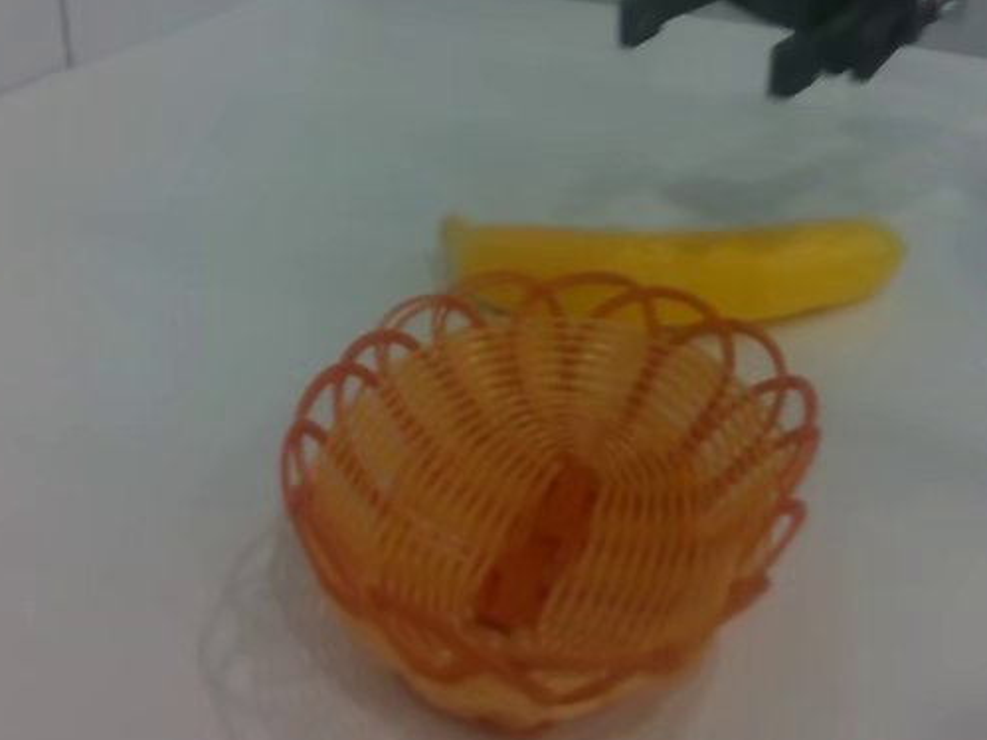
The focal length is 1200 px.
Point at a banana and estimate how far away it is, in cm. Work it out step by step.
Location: (673, 268)
Edges: (445, 267), (894, 271)
Apparent size = sqrt((894 - 445)^2 + (271 - 267)^2) = 449 px
Real size: about 17.8 cm
Depth = focal length * real size / apparent size = 1200 * 17.8 / 449 = 47.6 cm
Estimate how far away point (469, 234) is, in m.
0.469
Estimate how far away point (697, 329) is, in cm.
37.5
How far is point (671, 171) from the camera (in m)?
0.610
